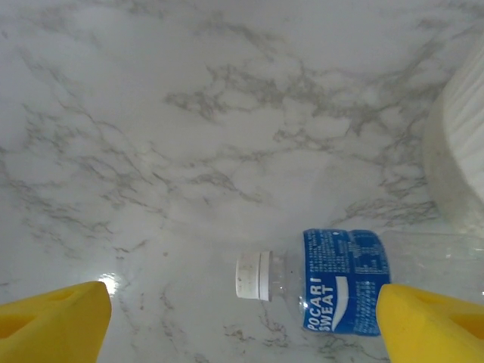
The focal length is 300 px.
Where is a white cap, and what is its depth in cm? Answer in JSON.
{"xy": [252, 265], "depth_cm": 18.9}
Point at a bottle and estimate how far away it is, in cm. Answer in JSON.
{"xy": [330, 280], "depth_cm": 16.3}
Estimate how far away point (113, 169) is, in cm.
27.4
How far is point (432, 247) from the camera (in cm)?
22.1
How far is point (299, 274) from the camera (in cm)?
17.8
